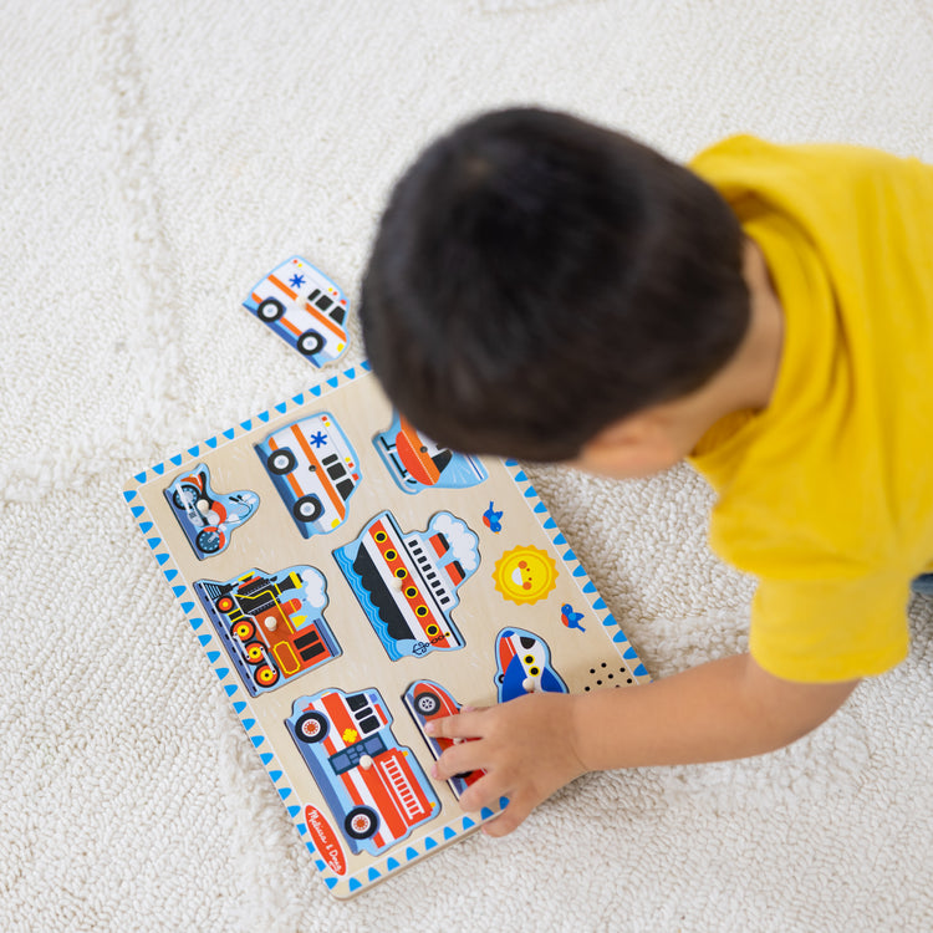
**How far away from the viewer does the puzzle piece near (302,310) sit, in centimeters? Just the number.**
102.3

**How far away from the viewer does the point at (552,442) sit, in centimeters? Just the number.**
65.5

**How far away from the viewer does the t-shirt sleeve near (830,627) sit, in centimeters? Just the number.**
72.2

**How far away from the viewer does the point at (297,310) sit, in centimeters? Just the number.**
102.3

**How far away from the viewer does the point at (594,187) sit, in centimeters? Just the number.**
62.2

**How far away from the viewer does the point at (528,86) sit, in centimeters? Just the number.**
110.1

